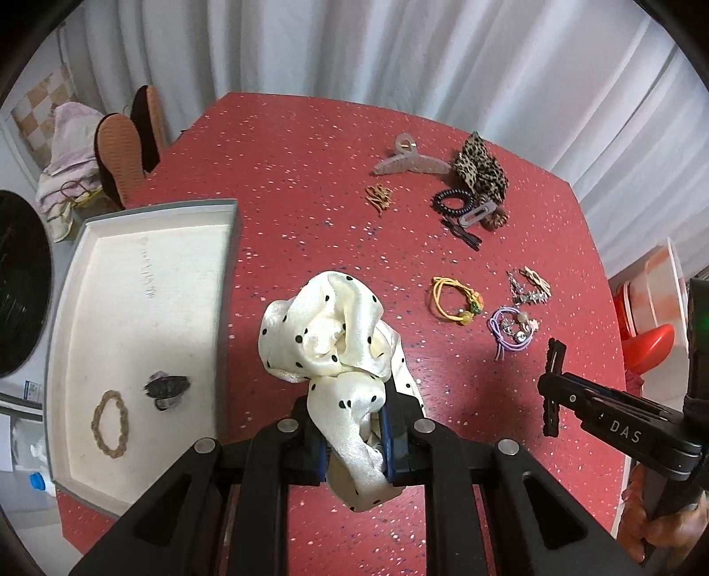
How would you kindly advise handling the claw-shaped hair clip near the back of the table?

Grip it gently across its body so that its teeth don't snag or break.

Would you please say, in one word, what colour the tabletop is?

Red

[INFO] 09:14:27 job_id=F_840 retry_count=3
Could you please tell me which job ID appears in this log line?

F_840

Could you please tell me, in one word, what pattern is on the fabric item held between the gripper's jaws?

Dotted

Say whether the surface at (559, 119) is located less than 22 centimetres from the camera that shot this.

no

